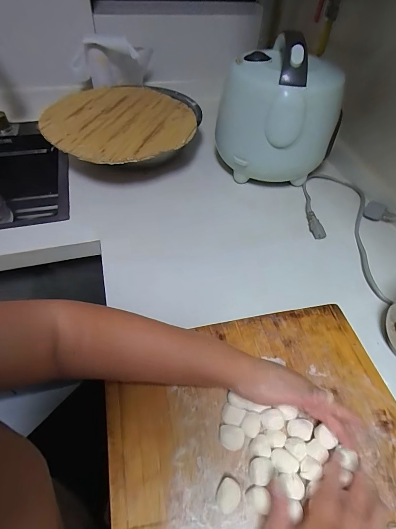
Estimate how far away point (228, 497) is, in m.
0.308
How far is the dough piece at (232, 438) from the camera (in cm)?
35.3
